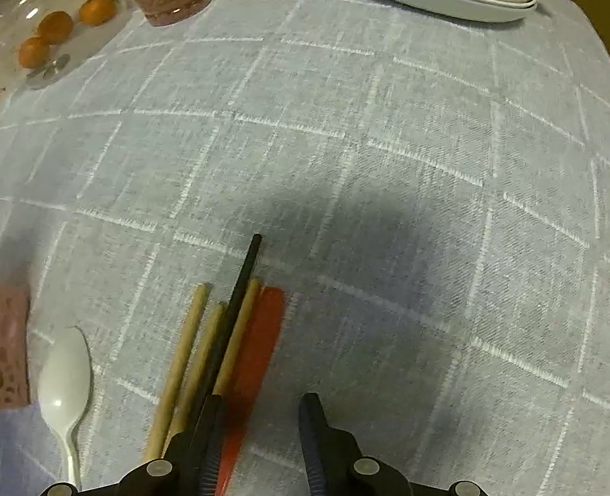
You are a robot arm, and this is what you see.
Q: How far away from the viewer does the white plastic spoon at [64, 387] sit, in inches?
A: The distance from the camera to the white plastic spoon at [64, 387] is 4.9 in.
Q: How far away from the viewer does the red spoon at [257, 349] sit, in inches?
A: The distance from the camera to the red spoon at [257, 349] is 5.0 in.
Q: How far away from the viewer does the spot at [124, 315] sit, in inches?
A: The distance from the camera to the spot at [124, 315] is 5.4 in.
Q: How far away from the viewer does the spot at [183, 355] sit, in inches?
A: The distance from the camera to the spot at [183, 355] is 5.1 in.
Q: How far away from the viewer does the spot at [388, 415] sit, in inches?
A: The distance from the camera to the spot at [388, 415] is 4.5 in.
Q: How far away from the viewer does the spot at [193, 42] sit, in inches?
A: The distance from the camera to the spot at [193, 42] is 7.9 in.
